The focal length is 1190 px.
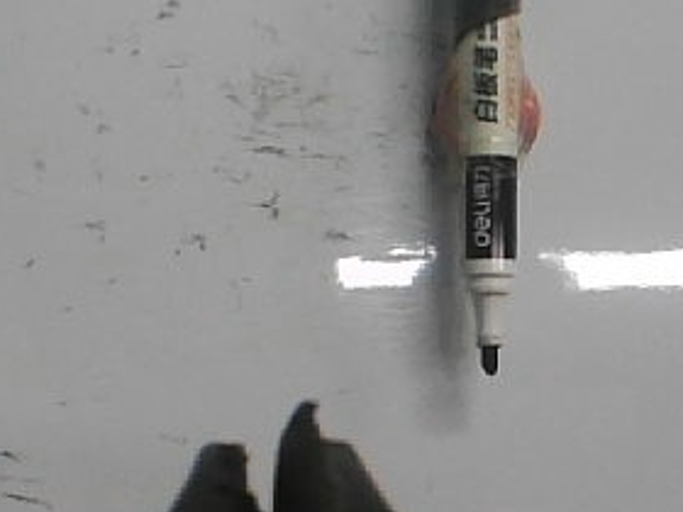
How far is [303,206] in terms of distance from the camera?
1.125 feet

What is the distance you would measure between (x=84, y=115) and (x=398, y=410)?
0.405 feet

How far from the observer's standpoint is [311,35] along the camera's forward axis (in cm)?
34.7

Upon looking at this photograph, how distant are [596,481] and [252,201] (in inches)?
4.94

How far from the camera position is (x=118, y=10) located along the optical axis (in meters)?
0.343

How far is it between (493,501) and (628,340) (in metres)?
0.060

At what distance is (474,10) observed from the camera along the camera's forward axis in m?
0.325

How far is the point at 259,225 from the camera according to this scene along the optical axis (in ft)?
1.120

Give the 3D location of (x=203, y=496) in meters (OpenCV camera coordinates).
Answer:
(-0.012, 0.021, 0.106)

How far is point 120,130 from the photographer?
0.341 metres

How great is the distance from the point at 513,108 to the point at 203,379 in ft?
0.374

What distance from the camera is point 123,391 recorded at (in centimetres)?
33.6

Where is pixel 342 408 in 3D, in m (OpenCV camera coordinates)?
(0.000, 0.043, 0.339)

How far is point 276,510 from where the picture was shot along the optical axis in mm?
118

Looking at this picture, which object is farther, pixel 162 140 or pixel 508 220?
pixel 162 140

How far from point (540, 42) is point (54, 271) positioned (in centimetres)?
15.5

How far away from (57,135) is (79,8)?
0.037 m

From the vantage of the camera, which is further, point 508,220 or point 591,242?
point 591,242

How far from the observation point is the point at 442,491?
1.112ft

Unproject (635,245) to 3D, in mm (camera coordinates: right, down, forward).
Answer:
(84, -3, 348)
